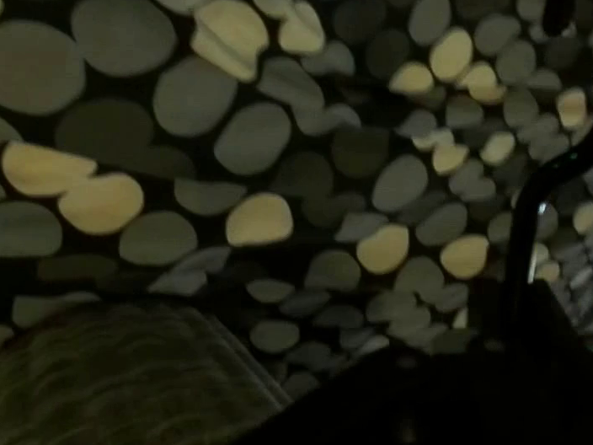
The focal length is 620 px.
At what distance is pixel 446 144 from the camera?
44.5 cm

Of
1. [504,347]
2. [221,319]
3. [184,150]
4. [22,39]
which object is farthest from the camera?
[221,319]

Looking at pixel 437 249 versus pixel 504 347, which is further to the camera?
pixel 437 249

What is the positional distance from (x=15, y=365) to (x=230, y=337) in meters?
0.13

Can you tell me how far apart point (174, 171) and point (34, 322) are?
13.2cm

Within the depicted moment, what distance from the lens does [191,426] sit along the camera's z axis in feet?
1.06

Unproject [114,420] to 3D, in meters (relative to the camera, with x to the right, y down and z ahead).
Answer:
(-0.092, 0.101, 0.331)

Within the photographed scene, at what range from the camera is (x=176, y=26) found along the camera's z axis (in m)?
0.32

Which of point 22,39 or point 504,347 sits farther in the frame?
point 22,39

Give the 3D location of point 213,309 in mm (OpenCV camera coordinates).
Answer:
(-57, 62, 450)

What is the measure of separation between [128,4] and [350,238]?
230 millimetres

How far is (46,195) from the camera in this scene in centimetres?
35.9

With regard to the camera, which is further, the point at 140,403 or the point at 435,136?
the point at 435,136

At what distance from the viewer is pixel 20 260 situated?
0.38 m

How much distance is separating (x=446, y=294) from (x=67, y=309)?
0.30 m

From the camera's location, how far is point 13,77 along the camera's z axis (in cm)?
30.9

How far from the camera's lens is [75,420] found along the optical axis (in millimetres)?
336

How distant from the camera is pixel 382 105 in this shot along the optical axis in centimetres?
40.2

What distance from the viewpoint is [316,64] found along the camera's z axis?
1.193 ft

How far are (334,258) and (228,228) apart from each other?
91mm

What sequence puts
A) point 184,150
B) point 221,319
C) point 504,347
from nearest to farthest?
1. point 504,347
2. point 184,150
3. point 221,319

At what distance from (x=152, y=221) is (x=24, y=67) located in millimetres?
117

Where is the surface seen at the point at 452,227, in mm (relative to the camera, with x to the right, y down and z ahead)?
(130, 4, 503)
